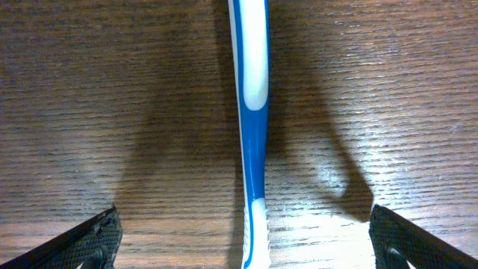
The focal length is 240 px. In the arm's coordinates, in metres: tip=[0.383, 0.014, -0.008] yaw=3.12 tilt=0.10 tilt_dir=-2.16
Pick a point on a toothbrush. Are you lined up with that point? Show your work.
Toothbrush: pixel (248, 10)
Where the gripper would land: (235, 216)
Gap right in the image ≈ 0.002 m
Gap up in the image ≈ 0.073 m
Image right, in the arm's axes = (cos(yaw), sin(yaw)) = (cos(3.12), sin(3.12)) = (-1.000, 0.022)
Image up, in the arm's axes = (-sin(yaw), cos(yaw)) = (-0.022, -1.000)
Move = gap right * image right + gap up * image up = 0.002 * (-1.000, 0.022) + 0.073 * (-0.022, -1.000) = (-0.004, -0.073) m
New position = tip + move = (0.383, 0.014) + (-0.004, -0.073) = (0.379, -0.059) m
Distance to move = sqrt((-0.004)^2 + (-0.073)^2) = 0.073 m
Lined up (within 0.02 m)? 0.073 >= 0.02, so no
